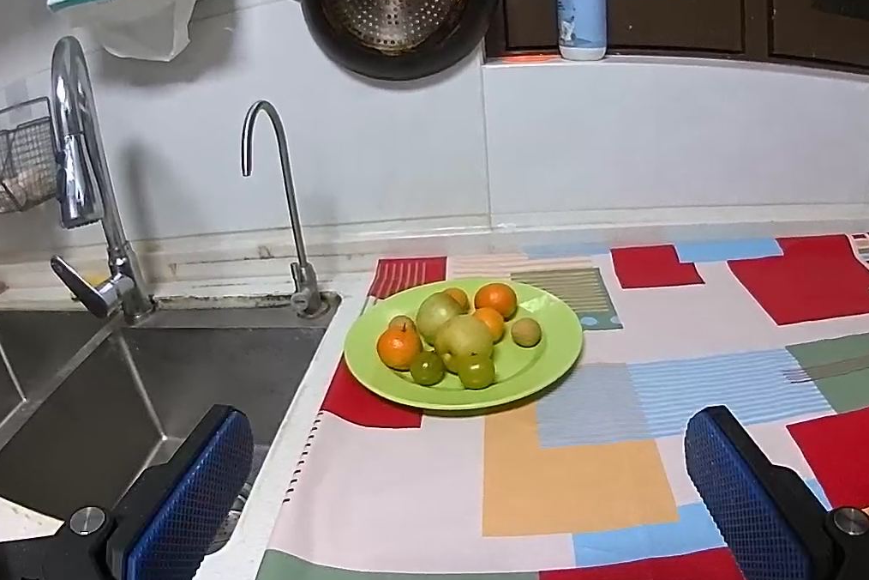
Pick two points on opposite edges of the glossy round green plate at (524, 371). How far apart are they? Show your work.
Real span ≈ 22.2 cm
Edge pixels: (344, 344), (582, 344)
Span in pixels = 582 − 344 = 238 px
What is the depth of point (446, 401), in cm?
40.5
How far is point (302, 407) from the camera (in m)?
0.426
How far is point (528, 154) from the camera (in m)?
0.643
